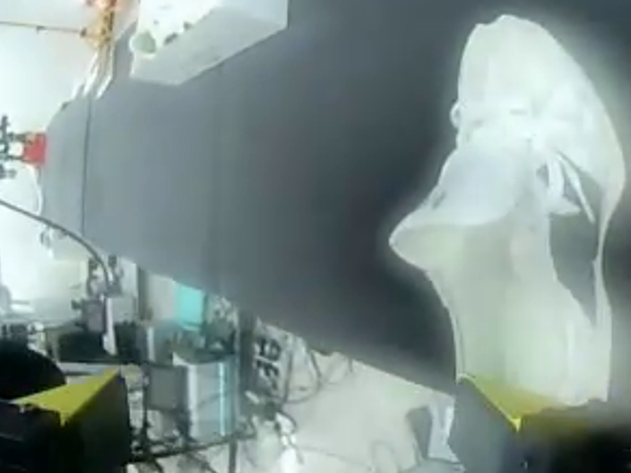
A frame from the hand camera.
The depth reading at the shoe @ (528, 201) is 0.22 metres.
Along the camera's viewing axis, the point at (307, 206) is 0.52 metres out.
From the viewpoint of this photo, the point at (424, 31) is 0.38 metres away.
